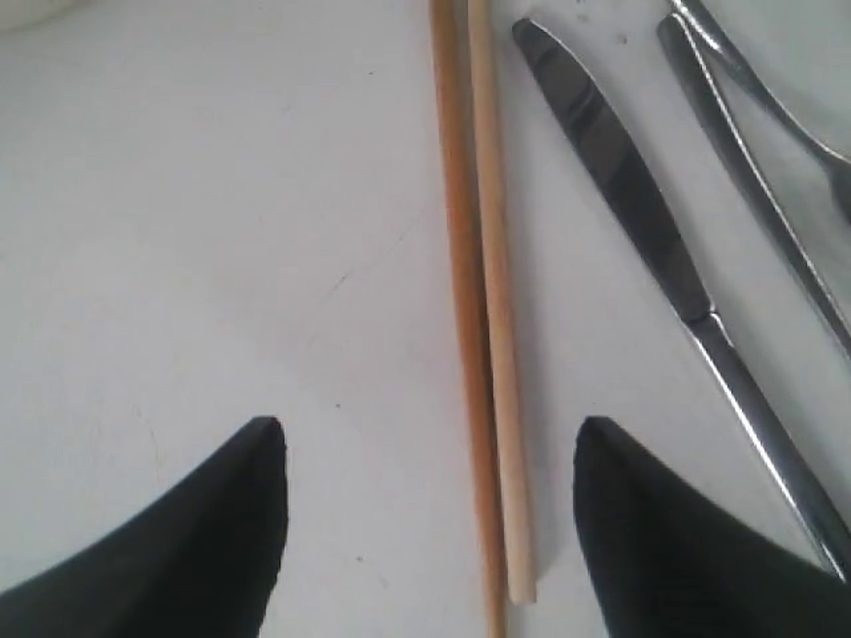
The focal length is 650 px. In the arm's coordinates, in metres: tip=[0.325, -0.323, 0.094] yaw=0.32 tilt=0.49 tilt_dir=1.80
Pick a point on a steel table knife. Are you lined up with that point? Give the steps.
Steel table knife: at (595, 132)
Where the gripper would land: (417, 431)
Error right in the image: about 0.054 m
Error up in the image: about 0.090 m
Image right, in the arm's axes = (cos(yaw), sin(yaw)) = (cos(0.32), sin(0.32)) = (0.949, 0.315)
Image up, in the arm's axes = (-sin(yaw), cos(yaw)) = (-0.315, 0.949)
Move = error right * image right + error up * image up = 0.054 * (0.949, 0.315) + 0.090 * (-0.315, 0.949) = (0.023, 0.102) m
Target = tip + move = (0.325, -0.323) + (0.023, 0.102) = (0.348, -0.221) m
Distance to move = sqrt(0.023^2 + 0.102^2) = 0.105 m
Lined up (within 0.02 m)? 0.105 >= 0.02, so no
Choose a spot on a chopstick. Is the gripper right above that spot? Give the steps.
Chopstick: at (444, 27)
Where the gripper would land: (417, 431)
Error right in the image: about 0.009 m
Error up in the image: about 0.122 m
Image right, in the arm's axes = (cos(yaw), sin(yaw)) = (cos(0.32), sin(0.32)) = (0.949, 0.315)
Image up, in the arm's axes = (-sin(yaw), cos(yaw)) = (-0.315, 0.949)
Move = error right * image right + error up * image up = 0.009 * (0.949, 0.315) + 0.122 * (-0.315, 0.949) = (-0.030, 0.119) m
Target = tip + move = (0.325, -0.323) + (-0.030, 0.119) = (0.295, -0.204) m
Distance to move = sqrt((-0.030)^2 + 0.119^2) = 0.123 m
Lined up (within 0.02 m)? 0.123 >= 0.02, so no
